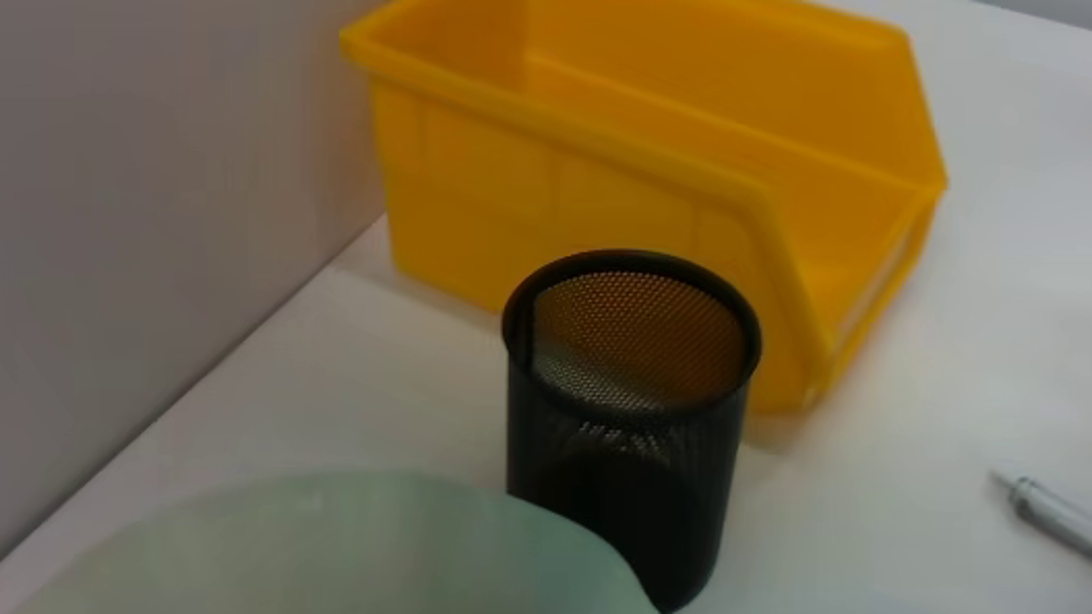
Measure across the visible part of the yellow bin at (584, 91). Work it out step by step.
Physical size ~ 25.9 cm
Edge pixels: (342, 38), (918, 253)
Size in the image = sqrt((918 - 342)**2 + (253 - 38)**2) = 615 px
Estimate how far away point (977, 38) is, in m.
0.786
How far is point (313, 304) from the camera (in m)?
0.566
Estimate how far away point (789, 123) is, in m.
0.562
